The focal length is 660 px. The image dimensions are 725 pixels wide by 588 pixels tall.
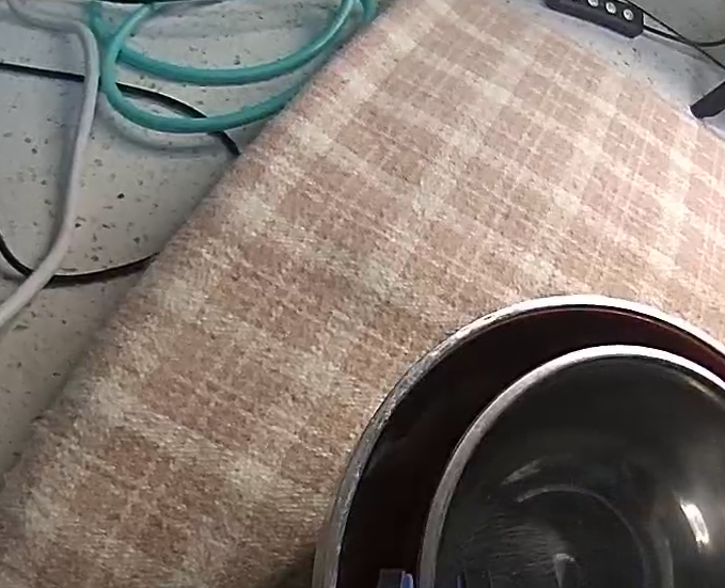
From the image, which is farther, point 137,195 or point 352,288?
point 137,195

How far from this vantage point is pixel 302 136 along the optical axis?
0.24 meters

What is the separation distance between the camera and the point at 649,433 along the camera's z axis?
0.15 meters

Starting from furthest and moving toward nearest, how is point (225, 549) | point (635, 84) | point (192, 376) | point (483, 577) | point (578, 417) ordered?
1. point (635, 84)
2. point (192, 376)
3. point (225, 549)
4. point (578, 417)
5. point (483, 577)

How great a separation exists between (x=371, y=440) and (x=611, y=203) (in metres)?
0.19

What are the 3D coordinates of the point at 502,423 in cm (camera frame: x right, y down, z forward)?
(2.9, 2.7, 13.3)

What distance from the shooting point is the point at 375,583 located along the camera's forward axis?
0.374 feet

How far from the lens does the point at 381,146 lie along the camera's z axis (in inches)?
9.79

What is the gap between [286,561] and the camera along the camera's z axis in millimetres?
173

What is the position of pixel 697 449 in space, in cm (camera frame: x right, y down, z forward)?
(8.6, 3.8, 14.9)

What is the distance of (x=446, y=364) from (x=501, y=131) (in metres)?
0.17

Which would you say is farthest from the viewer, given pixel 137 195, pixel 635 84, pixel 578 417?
pixel 635 84

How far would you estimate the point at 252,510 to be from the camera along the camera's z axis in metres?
0.18

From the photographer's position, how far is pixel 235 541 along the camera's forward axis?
0.17 metres

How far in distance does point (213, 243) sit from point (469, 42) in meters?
0.17

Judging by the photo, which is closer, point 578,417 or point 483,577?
point 483,577

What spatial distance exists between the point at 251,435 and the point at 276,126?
4.45 inches

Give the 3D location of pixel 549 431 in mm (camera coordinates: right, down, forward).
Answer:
(43, 31, 145)

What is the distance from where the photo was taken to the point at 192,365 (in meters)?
0.19

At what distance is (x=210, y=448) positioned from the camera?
18.3cm

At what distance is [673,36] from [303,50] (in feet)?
0.88

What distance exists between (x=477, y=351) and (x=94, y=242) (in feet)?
0.55

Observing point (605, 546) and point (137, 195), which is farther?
point (137, 195)
